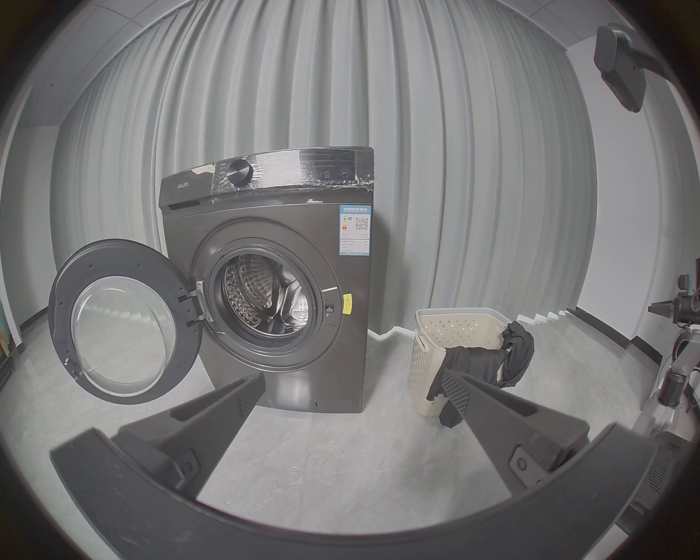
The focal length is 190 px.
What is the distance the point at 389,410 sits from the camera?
0.633m

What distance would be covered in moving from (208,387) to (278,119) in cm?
130.4

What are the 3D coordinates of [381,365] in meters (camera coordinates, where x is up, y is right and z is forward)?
(-0.420, 0.157, 0.881)

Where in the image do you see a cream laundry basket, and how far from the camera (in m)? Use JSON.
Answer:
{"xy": [452, 330], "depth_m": 0.721}

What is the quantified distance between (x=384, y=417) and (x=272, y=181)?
813 mm

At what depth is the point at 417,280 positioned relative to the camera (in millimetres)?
1025

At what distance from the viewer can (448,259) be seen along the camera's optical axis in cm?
99.2

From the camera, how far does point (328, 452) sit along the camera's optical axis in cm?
47.6

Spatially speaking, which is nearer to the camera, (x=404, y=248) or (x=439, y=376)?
(x=439, y=376)

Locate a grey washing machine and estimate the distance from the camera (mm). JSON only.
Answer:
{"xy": [285, 212], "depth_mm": 385}

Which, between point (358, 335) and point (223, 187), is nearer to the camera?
point (223, 187)

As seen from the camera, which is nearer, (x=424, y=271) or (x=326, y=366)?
(x=326, y=366)

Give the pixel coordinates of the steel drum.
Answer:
(258, 292)

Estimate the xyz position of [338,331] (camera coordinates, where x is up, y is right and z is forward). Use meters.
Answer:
(-0.136, -0.029, 0.486)

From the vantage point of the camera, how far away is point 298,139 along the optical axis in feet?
2.540

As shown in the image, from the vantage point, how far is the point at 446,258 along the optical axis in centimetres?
100.1

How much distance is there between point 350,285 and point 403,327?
83.5 centimetres

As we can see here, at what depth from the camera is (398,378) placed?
0.794 m

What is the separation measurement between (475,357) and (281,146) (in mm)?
1161

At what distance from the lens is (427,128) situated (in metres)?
0.760
